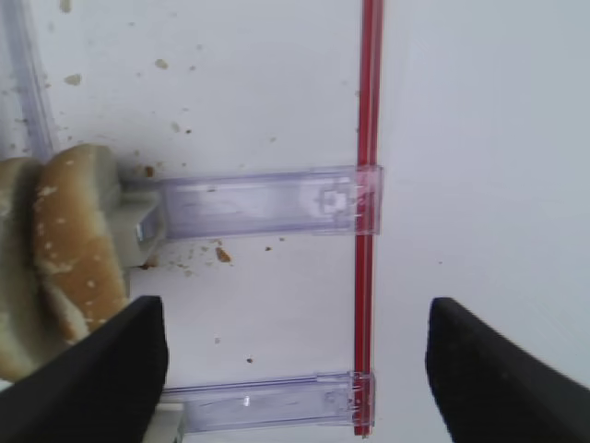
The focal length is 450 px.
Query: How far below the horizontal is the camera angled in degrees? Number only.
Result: 67
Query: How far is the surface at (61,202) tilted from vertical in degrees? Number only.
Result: 54
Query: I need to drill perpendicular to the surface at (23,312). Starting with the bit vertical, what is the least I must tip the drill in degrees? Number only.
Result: 90
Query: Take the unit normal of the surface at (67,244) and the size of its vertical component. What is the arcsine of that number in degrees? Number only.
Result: 74
